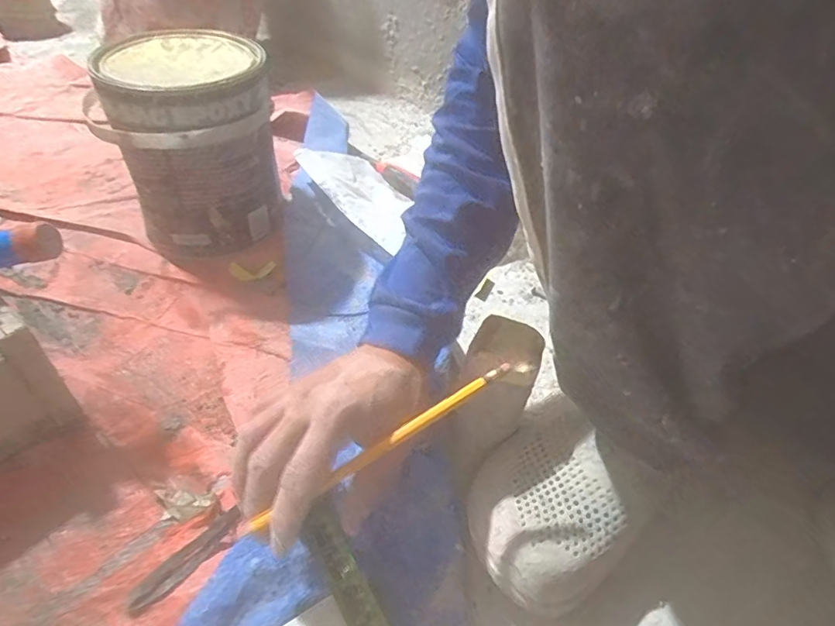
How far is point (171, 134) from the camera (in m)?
0.50
